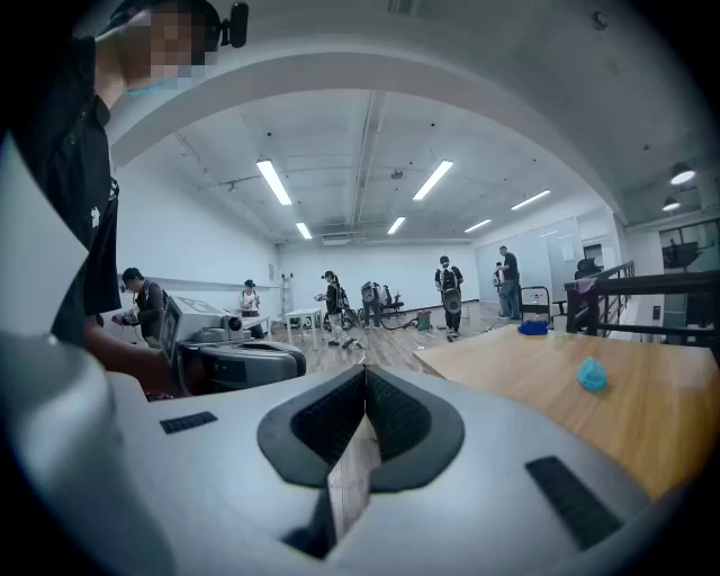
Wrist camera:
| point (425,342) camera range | 291 cm |
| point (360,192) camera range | 385 cm |
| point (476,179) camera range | 362 cm |
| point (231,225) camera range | 304 cm |
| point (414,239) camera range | 597 cm |
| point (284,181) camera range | 294 cm |
